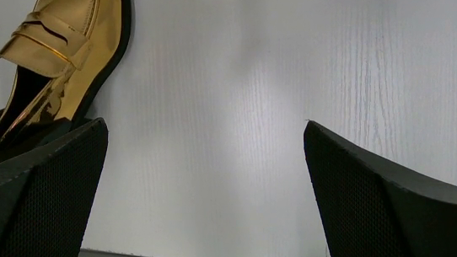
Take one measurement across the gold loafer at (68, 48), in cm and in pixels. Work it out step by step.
Physical span ~ 9.7 cm
Opposite edges: (23, 22), (110, 72)
Span in the image = sqrt((110 - 23)**2 + (72 - 22)**2) = 100 px
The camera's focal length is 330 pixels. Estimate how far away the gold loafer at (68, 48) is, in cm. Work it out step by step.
Depth = focal length * physical span / span in the image = 330 * 9.7 / 100 = 32.0 cm
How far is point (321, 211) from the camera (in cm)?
12.5
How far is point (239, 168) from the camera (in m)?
0.372
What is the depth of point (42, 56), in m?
0.309
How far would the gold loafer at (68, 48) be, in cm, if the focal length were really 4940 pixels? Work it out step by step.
Depth = focal length * physical span / span in the image = 4940 * 9.7 / 100 = 479.2 cm
